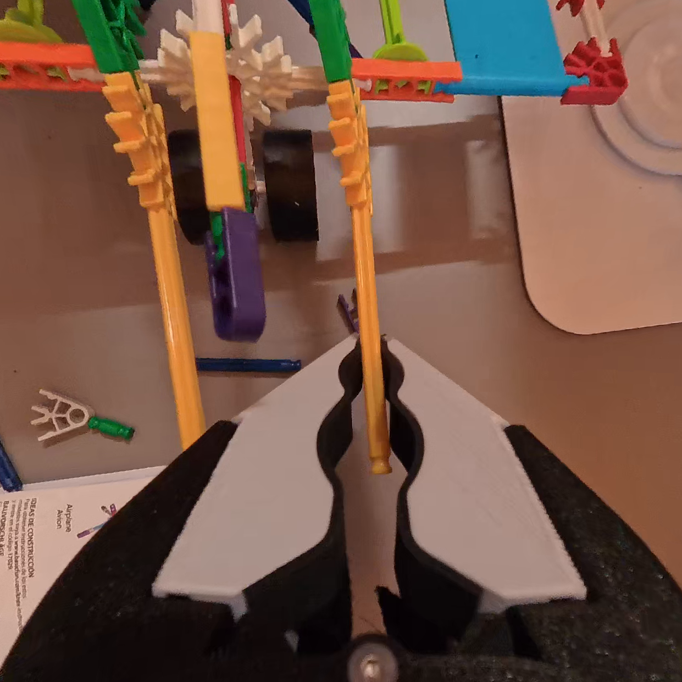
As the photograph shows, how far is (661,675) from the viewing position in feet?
0.15

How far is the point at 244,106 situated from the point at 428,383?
107mm

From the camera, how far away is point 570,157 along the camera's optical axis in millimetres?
217

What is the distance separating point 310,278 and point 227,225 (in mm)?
127

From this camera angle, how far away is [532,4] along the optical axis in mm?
160

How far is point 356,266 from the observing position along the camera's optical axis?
0.13m

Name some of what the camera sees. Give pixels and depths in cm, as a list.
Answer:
- long yellow rod (366, 268): 12.8 cm

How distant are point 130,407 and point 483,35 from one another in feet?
0.66

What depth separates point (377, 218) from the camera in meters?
0.22

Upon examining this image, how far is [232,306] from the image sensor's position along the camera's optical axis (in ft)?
0.28

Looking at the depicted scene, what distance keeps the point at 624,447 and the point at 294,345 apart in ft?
0.56

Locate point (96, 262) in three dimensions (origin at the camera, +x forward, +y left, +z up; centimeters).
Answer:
(21.6, 11.0, 3.4)

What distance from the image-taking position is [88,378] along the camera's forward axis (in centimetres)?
21.0

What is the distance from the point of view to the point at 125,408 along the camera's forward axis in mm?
208

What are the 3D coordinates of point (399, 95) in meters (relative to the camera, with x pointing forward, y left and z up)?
(0.155, -0.020, 0.080)
